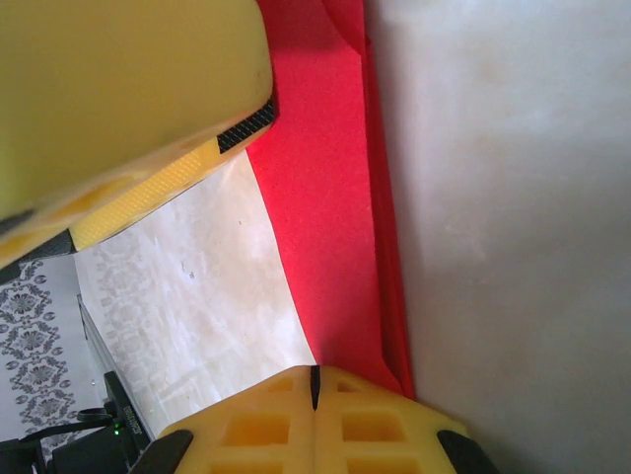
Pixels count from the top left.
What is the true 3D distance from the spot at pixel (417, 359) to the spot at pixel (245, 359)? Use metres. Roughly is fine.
0.08 m.

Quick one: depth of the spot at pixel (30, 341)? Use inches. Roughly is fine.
22 in.

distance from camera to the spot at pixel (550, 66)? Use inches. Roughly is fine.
2 in.

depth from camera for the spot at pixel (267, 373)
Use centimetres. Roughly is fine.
13 cm.

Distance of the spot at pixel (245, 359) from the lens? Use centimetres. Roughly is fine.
14 cm.

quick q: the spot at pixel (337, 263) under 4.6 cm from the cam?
No.

